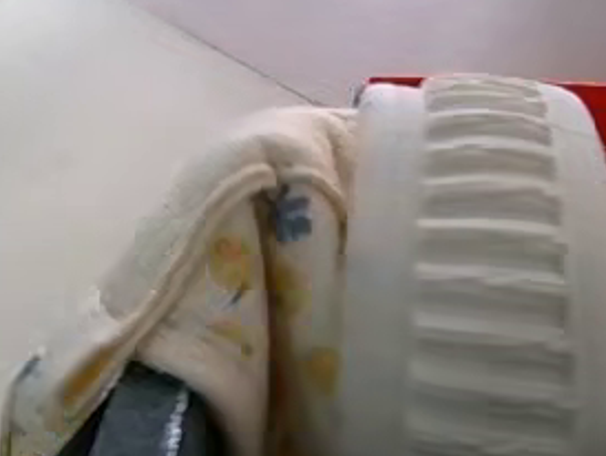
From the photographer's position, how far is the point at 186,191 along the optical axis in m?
0.081

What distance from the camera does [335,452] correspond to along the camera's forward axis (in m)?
0.074

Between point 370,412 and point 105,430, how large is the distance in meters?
0.022

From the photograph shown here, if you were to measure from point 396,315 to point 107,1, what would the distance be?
314mm

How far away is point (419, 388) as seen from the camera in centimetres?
7.2

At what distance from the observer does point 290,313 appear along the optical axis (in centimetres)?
7.9

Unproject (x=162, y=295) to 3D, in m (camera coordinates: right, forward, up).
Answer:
(-0.012, 0.078, -0.006)

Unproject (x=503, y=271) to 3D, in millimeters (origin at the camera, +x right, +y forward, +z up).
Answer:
(17, 74, -4)

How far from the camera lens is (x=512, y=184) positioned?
3.08 inches

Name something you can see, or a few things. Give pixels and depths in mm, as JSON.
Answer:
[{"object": "cream shoe", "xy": [492, 346], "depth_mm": 71}]

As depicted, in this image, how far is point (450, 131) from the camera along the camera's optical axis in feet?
0.275

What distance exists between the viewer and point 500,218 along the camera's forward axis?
0.251 ft

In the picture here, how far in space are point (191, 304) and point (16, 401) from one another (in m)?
0.021

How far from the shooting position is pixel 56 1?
36.8 cm

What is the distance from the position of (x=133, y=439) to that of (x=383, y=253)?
26 millimetres
